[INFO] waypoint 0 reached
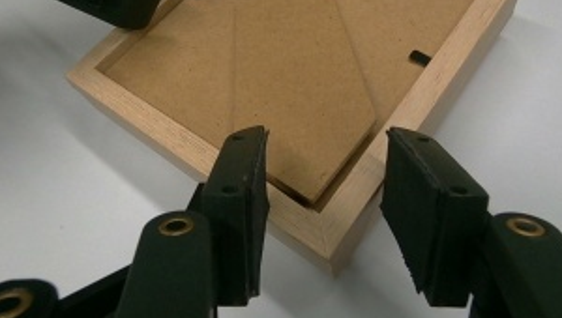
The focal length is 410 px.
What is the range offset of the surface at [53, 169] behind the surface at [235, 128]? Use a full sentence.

Depth-wise, the surface at [53, 169] exceeds the surface at [235, 128] by 1.6 in.

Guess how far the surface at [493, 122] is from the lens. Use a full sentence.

The image puts the surface at [493, 122] at a depth of 5.5 in.

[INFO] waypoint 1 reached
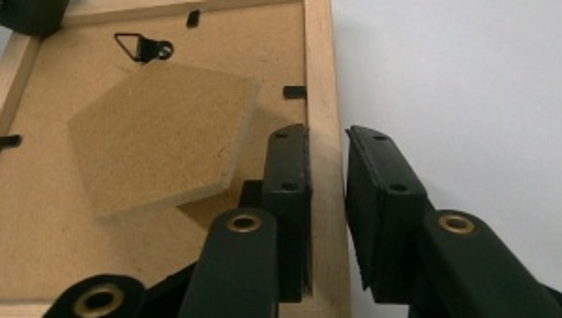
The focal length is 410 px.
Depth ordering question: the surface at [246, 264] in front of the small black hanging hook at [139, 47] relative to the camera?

yes

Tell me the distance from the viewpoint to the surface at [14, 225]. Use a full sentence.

The camera's distance to the surface at [14, 225] comes out to 4.6 in.

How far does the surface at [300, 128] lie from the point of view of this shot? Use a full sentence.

From the lens, the surface at [300, 128] is about 3.9 in away.

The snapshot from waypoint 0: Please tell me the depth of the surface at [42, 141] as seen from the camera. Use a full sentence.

The distance between the lens and the surface at [42, 141] is 7.0 in.

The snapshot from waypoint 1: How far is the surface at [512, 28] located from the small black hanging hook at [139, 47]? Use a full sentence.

The real-world distance between the surface at [512, 28] and the small black hanging hook at [139, 47] is approximately 5.6 in.

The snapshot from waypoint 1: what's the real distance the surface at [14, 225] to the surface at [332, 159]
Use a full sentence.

The direct distance between the surface at [14, 225] and the surface at [332, 159] works out to 3.6 in.

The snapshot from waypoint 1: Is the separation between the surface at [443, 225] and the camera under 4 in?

yes

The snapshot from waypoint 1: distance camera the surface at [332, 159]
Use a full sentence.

The surface at [332, 159] is at a depth of 4.0 in.

